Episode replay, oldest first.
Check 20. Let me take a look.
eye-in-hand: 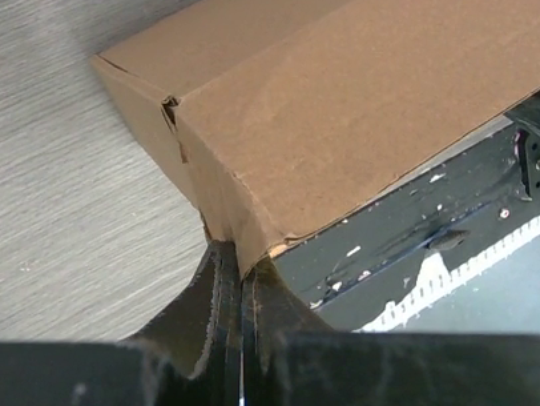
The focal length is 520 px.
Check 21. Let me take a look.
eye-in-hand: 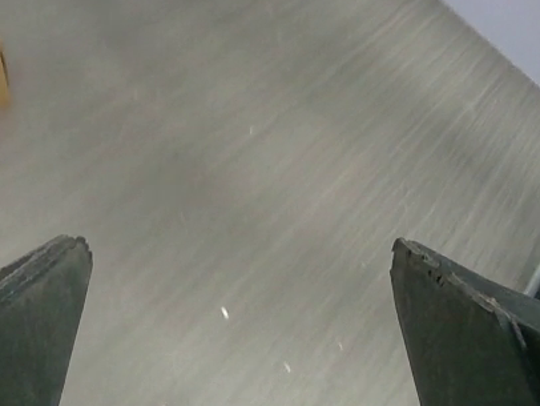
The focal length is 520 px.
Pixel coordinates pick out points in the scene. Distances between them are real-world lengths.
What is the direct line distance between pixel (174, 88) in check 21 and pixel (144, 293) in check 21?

193 mm.

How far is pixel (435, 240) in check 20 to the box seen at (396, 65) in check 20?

340 mm.

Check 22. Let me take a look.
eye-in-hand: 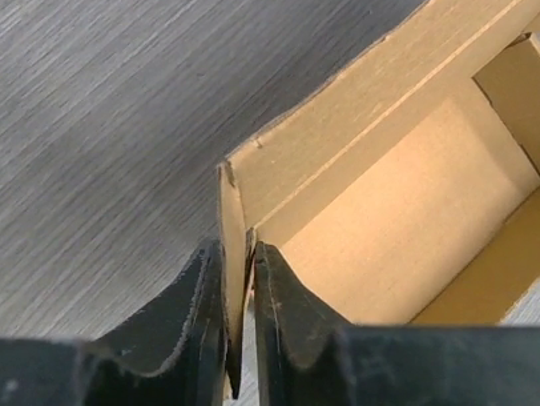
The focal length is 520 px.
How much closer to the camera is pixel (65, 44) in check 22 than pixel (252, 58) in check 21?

282 mm.

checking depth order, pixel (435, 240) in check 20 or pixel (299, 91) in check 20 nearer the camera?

Pixel (299, 91) in check 20.

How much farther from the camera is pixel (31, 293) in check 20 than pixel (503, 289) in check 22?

51 mm.

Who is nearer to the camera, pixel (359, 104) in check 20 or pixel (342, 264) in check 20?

Pixel (359, 104) in check 20.

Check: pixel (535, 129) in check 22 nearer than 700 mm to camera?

Yep.

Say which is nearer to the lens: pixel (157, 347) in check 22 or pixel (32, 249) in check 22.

Pixel (157, 347) in check 22.

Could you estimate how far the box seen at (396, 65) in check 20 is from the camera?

139 mm.

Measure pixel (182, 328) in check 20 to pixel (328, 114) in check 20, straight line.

69 mm.

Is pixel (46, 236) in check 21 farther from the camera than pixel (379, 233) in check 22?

Yep.

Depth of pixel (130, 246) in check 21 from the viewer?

391 mm.

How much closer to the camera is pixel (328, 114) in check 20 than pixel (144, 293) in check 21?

249 mm.

